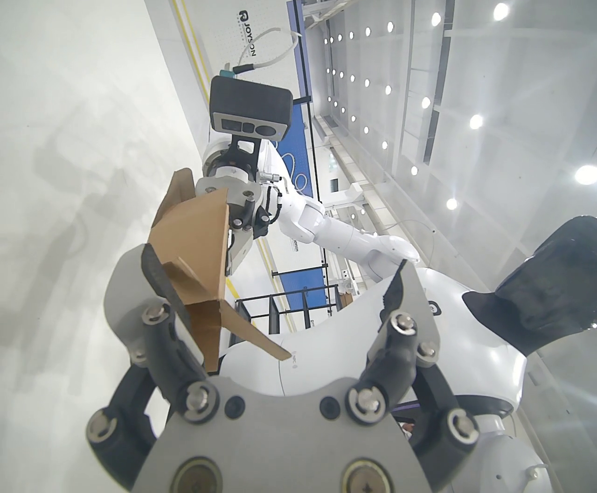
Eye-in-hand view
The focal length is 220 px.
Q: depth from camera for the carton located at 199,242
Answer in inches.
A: 6.5 inches
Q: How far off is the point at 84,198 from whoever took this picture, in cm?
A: 26.5 centimetres
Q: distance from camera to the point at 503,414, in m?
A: 0.324 metres
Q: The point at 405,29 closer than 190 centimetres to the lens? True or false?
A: false
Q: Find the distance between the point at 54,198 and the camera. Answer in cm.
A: 22.7 centimetres
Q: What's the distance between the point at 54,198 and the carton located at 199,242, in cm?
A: 20.4 centimetres
